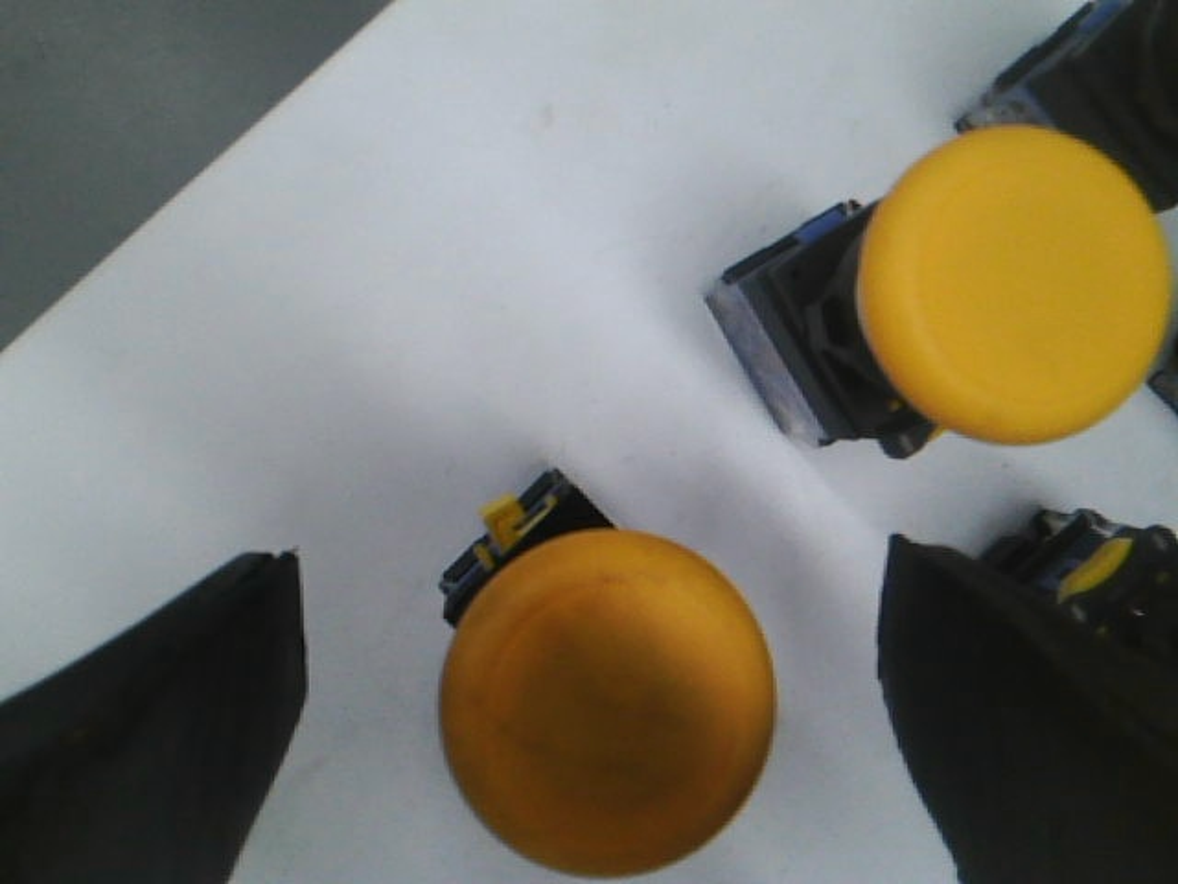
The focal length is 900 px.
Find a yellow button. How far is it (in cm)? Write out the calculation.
Pixel: (1016, 266)
Edges: (928, 155), (1101, 415)
Size in the image = sqrt((1101 - 928)^2 + (415 - 155)^2) = 312 px
Real size ≈ 3.7 cm
Depth = focal length * real size / size in the image = 900 * 3.7 / 312 = 10.7 cm
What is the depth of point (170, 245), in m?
0.168
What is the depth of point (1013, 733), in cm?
8.4
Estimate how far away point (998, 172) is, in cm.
10.8
